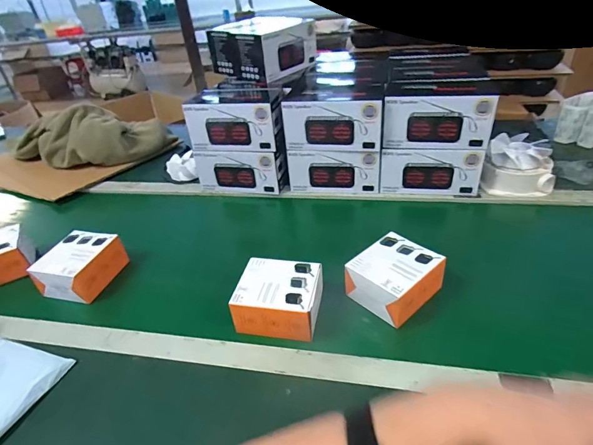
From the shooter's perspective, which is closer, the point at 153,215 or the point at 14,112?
the point at 153,215

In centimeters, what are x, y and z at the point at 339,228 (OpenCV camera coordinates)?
(10.0, 1.4, 85.8)

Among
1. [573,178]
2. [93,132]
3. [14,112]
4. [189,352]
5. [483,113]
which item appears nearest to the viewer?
[189,352]

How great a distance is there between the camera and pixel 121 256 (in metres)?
0.666

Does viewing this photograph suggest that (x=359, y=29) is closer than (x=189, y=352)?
No

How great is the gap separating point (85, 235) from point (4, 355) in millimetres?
228

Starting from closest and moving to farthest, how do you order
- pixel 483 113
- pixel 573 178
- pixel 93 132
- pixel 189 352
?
pixel 189 352
pixel 483 113
pixel 573 178
pixel 93 132

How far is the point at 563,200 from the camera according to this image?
712 mm

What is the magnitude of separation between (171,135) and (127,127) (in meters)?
0.118

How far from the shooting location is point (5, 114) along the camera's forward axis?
2.048m

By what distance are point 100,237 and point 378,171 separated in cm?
53.9

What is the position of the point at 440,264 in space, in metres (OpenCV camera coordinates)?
(0.205, 0.059, 0.530)

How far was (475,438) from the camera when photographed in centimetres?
26.1

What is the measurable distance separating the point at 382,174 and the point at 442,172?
0.380 feet

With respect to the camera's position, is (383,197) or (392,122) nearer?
(392,122)

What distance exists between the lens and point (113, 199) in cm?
89.3

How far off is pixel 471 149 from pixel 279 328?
48.8 cm

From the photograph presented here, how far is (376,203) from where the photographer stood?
83.3 cm

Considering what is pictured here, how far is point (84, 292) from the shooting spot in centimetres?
59.7

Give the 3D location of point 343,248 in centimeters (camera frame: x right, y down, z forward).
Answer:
(11.0, 6.0, 86.6)

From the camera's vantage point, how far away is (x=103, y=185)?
925 mm

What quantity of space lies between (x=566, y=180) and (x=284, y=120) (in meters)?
0.585

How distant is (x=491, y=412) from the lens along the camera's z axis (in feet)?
0.880
